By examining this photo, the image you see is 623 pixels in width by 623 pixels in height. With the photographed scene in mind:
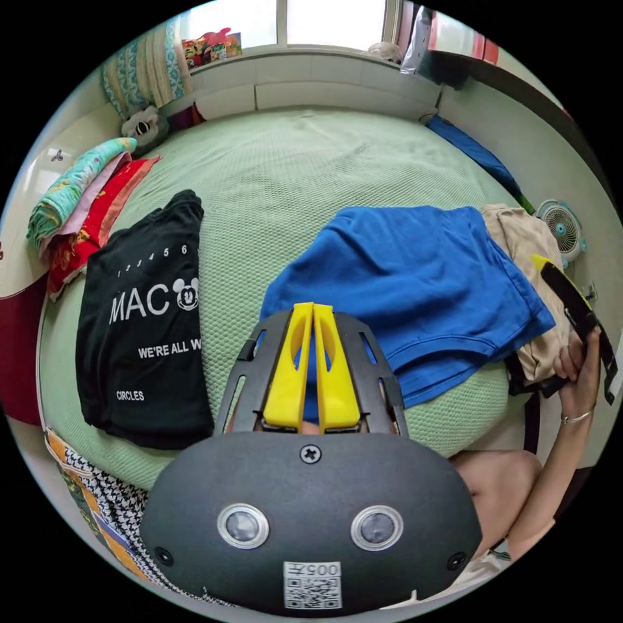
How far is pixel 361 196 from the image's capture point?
36.2 cm

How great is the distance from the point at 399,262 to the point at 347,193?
21.1 cm

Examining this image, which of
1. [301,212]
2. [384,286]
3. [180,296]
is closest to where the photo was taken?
[180,296]

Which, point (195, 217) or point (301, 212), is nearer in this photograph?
point (195, 217)

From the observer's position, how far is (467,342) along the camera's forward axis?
25.3cm

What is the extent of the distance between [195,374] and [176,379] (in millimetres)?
34

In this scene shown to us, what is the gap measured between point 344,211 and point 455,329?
301 millimetres

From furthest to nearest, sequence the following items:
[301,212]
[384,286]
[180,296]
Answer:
[301,212]
[384,286]
[180,296]

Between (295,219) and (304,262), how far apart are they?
12.0 centimetres

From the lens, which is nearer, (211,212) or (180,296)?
(180,296)

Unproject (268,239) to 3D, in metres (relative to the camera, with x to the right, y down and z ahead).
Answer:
(-0.084, -0.141, 0.309)

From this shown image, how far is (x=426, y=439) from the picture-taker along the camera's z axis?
216 millimetres

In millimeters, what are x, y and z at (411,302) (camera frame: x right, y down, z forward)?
(153, -22, 266)

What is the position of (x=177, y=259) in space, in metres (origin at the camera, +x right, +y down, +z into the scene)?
(-0.219, -0.092, 0.236)

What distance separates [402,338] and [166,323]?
1.180 ft

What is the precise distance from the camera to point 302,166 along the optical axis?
0.41 m

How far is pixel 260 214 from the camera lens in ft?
1.09

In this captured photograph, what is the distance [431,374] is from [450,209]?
438 mm

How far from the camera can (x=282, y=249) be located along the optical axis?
30.2 centimetres

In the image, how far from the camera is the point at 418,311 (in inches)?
10.58

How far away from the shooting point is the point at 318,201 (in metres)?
0.35

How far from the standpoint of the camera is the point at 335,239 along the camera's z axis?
0.937ft

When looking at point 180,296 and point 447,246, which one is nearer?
point 180,296
